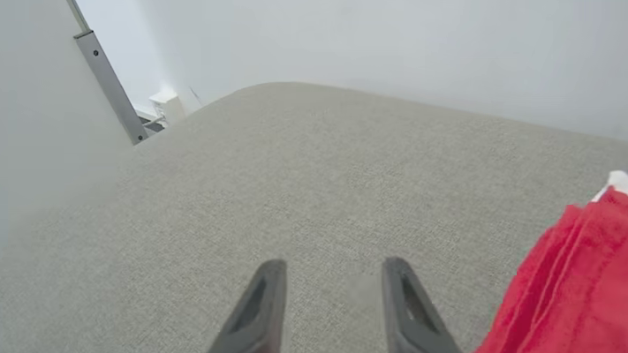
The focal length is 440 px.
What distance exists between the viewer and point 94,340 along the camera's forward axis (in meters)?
0.291

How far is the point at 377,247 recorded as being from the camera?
27.6cm

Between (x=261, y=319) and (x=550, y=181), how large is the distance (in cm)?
27.3

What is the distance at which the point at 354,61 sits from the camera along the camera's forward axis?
726 millimetres

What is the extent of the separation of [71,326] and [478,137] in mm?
349

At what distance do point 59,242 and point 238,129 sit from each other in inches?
8.19

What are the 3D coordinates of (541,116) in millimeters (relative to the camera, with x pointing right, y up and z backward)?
(284, 75, -545)

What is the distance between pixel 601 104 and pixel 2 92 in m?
1.084

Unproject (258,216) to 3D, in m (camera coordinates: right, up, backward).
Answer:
(-0.043, -0.031, -0.341)

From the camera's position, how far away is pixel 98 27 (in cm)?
113.5

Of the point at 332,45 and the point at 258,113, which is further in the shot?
the point at 332,45

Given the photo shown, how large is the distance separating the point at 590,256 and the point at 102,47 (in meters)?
1.164

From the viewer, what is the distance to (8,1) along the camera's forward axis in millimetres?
969

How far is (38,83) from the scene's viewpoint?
1023mm

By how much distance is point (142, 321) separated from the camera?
28.8cm

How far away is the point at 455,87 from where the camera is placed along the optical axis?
616 millimetres

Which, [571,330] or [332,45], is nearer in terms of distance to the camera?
[571,330]

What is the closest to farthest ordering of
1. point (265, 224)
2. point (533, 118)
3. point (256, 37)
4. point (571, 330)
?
point (571, 330), point (265, 224), point (533, 118), point (256, 37)

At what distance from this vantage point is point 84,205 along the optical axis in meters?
0.454

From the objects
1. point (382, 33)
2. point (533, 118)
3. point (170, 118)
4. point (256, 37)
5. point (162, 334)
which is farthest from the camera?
point (170, 118)

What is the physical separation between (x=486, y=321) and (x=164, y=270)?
0.228 metres

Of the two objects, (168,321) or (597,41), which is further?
(597,41)

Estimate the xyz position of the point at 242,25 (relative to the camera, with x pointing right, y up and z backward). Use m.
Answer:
(-0.130, 0.276, -0.888)
